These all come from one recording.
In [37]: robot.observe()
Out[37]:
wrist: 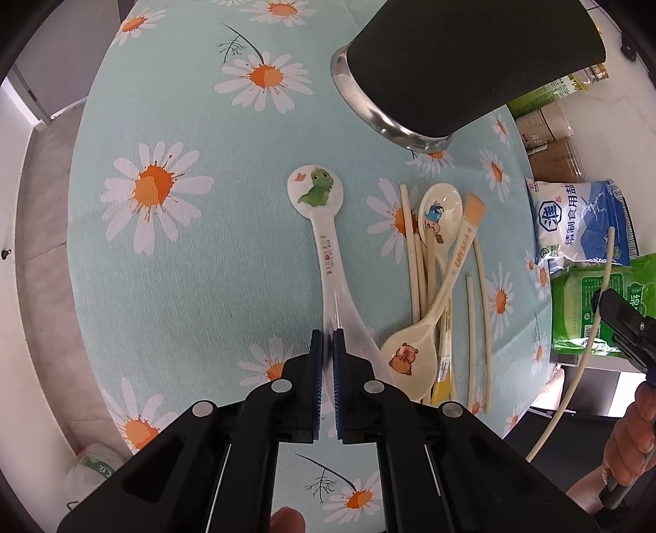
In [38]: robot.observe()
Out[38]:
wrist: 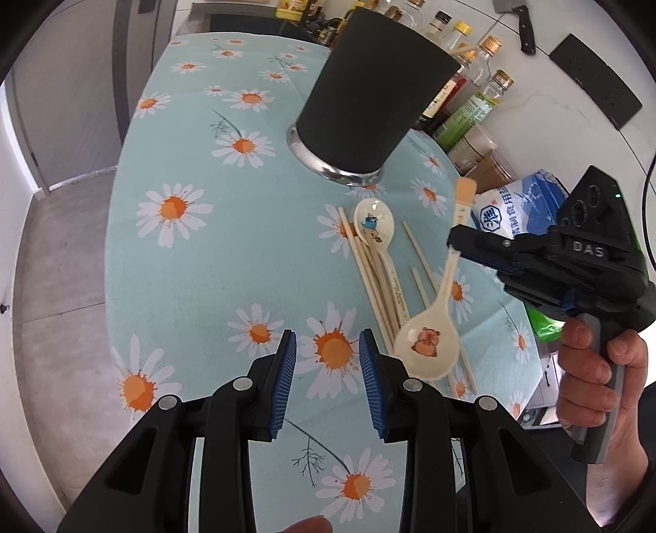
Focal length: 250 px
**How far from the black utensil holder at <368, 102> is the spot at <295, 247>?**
134 millimeters

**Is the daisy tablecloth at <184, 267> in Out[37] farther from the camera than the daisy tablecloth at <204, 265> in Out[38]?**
Nope

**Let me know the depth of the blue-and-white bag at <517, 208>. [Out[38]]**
289 millimeters

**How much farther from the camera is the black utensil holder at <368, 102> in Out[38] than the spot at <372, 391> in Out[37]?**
93 millimeters

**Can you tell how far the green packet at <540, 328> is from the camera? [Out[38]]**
290 millimeters

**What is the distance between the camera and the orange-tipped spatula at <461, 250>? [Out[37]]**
153 millimeters

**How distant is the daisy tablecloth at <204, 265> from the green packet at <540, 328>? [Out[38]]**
448 millimeters

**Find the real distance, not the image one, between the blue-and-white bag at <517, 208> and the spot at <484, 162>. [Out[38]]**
93 millimeters

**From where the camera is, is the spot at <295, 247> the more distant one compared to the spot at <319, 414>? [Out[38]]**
Yep

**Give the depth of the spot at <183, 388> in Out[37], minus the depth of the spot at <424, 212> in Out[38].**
-179 millimeters

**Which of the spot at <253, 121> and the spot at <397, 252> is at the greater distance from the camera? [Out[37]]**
The spot at <397, 252>

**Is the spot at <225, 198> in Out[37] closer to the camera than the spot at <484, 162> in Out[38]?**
Yep

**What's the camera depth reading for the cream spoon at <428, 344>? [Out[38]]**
154 millimeters

